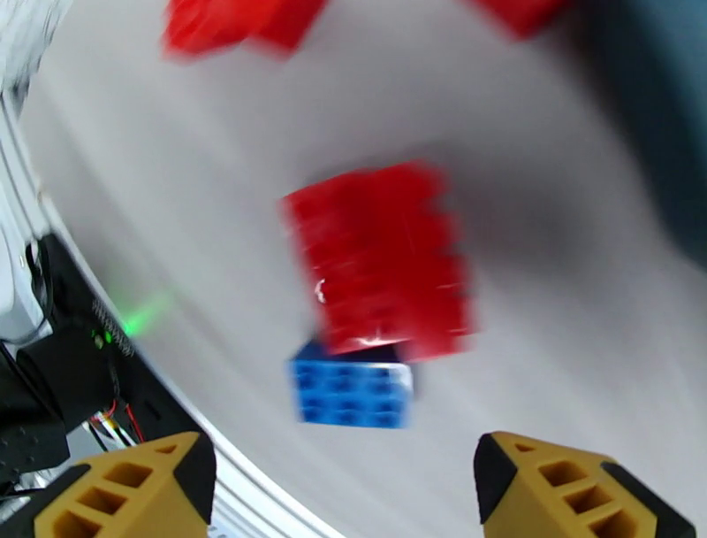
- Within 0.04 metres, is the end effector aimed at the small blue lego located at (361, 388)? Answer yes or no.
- Yes.
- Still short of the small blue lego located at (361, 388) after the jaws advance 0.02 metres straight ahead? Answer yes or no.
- Yes.
